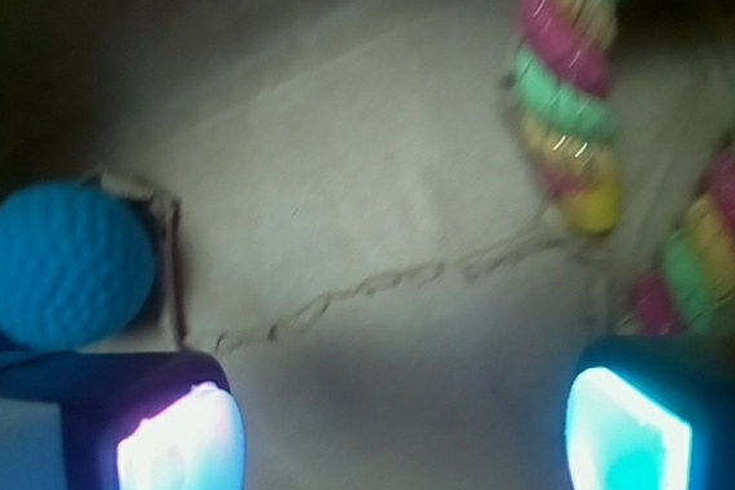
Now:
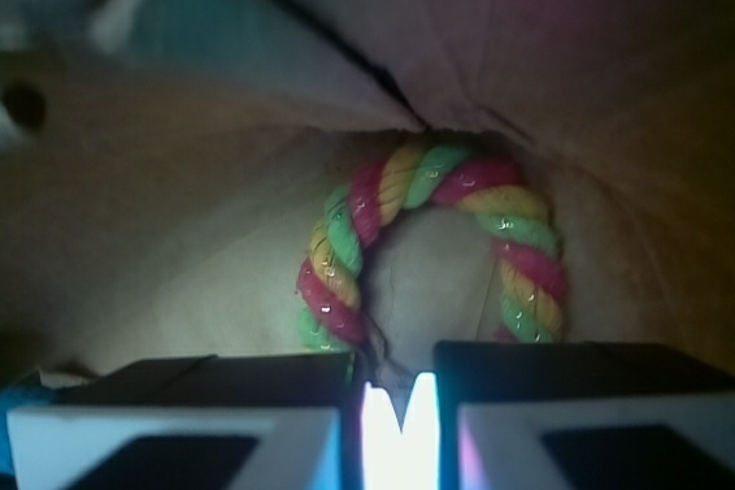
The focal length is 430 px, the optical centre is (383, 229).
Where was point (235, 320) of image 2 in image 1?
[345, 137]
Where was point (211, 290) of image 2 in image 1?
[317, 100]
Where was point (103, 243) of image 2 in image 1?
[192, 28]
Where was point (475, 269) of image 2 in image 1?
[656, 101]
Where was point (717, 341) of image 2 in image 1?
out of view
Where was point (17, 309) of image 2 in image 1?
[73, 106]
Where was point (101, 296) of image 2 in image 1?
[179, 101]
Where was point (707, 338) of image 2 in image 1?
out of view
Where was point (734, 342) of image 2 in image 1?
out of view
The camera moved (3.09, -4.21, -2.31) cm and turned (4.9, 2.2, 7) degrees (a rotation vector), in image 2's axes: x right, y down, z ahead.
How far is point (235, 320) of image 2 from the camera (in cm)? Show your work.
Match in image 1: (345, 137)
Lens distortion: small
Without the rotation = (345, 137) rotated by (-4.9, -2.2, -7) degrees = (320, 181)
Disparity in y = 181 - 320 = -139 px
Pixels from centre = 181 - 229 = -48 px
Depth = (focal length × move down - pixels from centre × move ahead) / disparity = (430 × (-4.21) - (-48) × (-2.31)) / (-139) = (-1810.3 - 110.88) / (-139) = -1921.18 / (-139) = 13.8 cm
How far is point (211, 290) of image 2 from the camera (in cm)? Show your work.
Match in image 1: (317, 100)
Lens distortion: small
Without the rotation = (317, 100) rotated by (-4.9, -2.2, -7) degrees = (289, 148)
Disparity in y = 148 - 290 = -142 px
Pixels from centre = 148 - 229 = -81 px
Depth = (focal length × move down - pixels from centre × move ahead) / disparity = (430 × (-4.21) - (-81) × (-2.31)) / (-142) = (-1810.3 - 187.11) / (-142) = -1997.41 / (-142) = 14.1 cm
